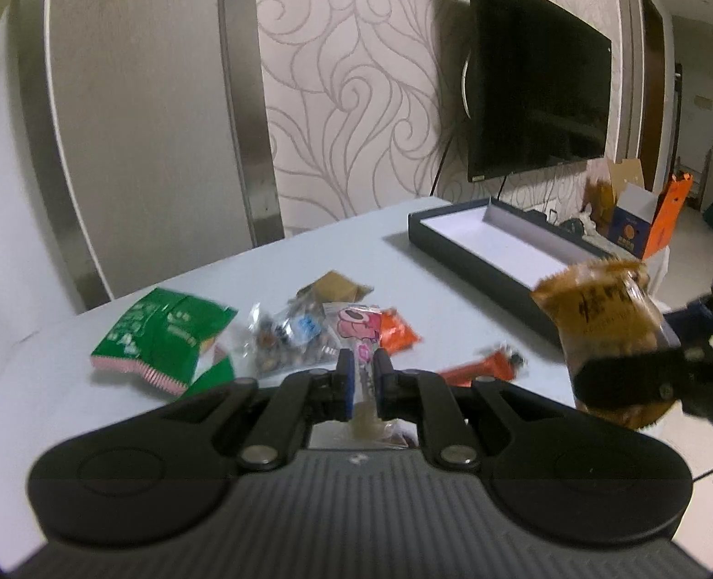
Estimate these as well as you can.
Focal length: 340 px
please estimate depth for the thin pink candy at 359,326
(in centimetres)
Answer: About 17 cm.
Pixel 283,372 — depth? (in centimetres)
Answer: About 29 cm.
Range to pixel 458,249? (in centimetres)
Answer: About 39 cm.
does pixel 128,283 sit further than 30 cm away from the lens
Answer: Yes.
